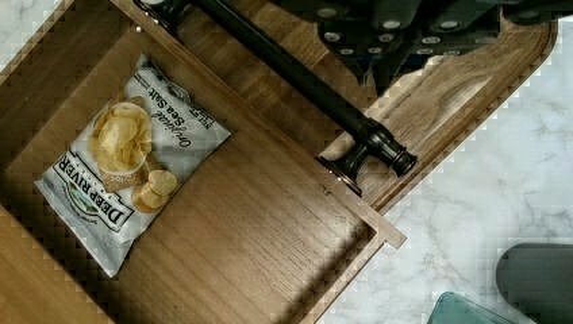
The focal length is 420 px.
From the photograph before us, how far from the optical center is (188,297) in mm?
421

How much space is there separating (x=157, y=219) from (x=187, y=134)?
101mm

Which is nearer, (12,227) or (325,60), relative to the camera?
(12,227)

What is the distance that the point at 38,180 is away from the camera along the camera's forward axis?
45.0 centimetres

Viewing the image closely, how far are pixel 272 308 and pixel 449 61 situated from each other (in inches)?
12.15

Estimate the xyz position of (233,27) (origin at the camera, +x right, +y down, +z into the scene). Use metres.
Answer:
(-0.056, -0.123, 0.395)

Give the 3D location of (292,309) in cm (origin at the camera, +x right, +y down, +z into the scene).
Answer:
(0.0, 14.9, 40.8)

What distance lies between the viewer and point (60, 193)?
0.424 meters

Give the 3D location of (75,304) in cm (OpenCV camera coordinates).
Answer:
(-18.6, 12.5, 35.7)

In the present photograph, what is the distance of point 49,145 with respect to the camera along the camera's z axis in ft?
1.500

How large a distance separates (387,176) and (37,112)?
374 millimetres

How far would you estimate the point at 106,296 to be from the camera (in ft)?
1.414

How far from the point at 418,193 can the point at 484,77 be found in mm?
137

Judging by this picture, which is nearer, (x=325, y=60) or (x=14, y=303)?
(x=14, y=303)

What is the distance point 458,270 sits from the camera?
425 millimetres

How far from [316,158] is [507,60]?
0.781 ft

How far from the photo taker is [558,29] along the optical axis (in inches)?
17.25

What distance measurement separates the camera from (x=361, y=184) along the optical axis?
0.429m

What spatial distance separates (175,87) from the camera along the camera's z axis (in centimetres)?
42.2

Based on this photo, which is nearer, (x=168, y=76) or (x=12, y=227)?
(x=12, y=227)

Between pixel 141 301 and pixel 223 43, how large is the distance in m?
0.286
